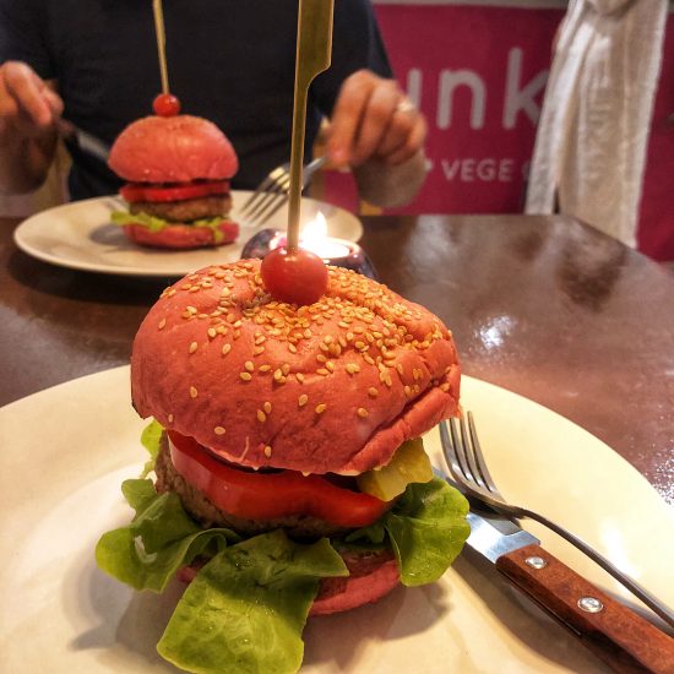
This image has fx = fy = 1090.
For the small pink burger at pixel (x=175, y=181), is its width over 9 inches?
Nope.
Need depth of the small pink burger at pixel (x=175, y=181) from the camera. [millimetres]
About 777 millimetres.
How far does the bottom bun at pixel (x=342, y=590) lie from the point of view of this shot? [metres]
About 0.410 metres.
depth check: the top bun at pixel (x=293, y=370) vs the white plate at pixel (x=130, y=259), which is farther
The white plate.
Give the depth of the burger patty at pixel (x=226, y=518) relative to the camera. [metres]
About 0.419 metres.
